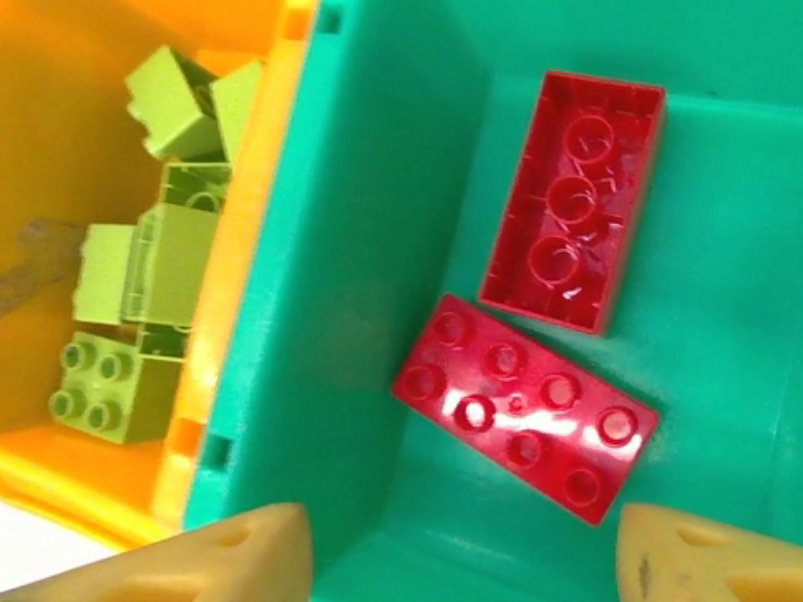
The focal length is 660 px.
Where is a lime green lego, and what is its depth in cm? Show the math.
Position in the image: (115, 395)
Opposite edges: (101, 438), (126, 344)
Span in the image = sqrt((126 - 101)^2 + (438 - 344)^2) = 97 px
Actual span ≈ 3.1 cm
Distance from the camera = focal length * actual span / span in the image = 660 * 3.1 / 97 = 21.1 cm
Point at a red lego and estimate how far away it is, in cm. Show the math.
Position in the image: (568, 433)
Opposite edges: (416, 347), (628, 470)
Span in the image = sqrt((628 - 416)^2 + (470 - 347)^2) = 245 px
Actual span ≈ 6.3 cm
Distance from the camera = focal length * actual span / span in the image = 660 * 6.3 / 245 = 17.0 cm
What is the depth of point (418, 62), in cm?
15.5
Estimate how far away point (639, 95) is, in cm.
16.1
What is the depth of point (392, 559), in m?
0.18
